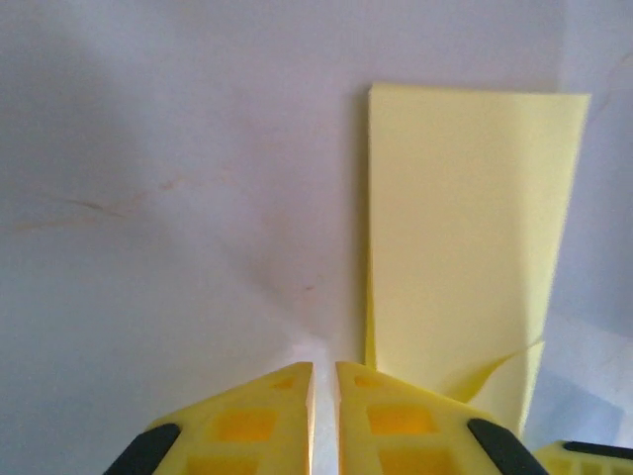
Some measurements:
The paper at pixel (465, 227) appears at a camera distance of 12 cm.
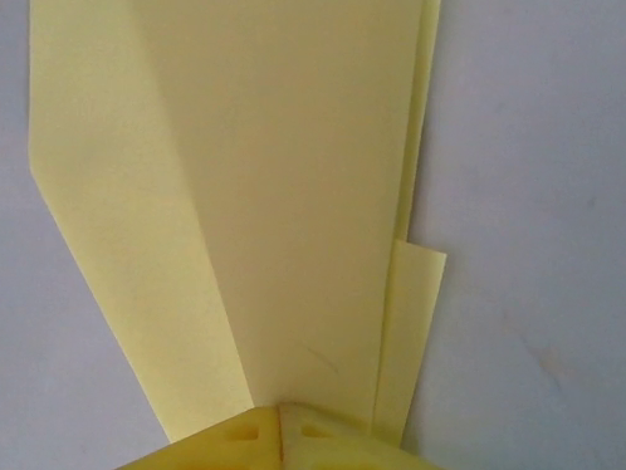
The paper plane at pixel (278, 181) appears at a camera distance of 9 cm.
